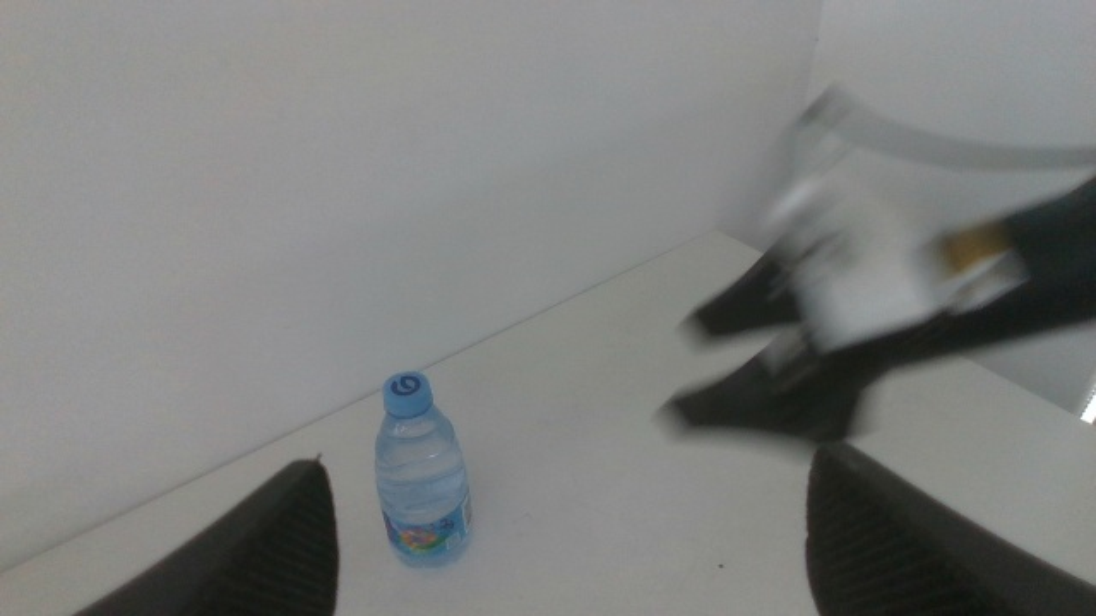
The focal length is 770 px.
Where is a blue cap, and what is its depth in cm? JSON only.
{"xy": [408, 396], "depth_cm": 49.3}
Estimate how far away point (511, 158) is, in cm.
71.0
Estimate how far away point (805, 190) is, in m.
0.347
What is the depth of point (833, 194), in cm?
34.3
